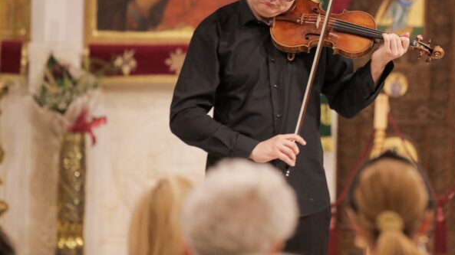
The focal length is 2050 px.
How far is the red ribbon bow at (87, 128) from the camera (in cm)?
1411.5
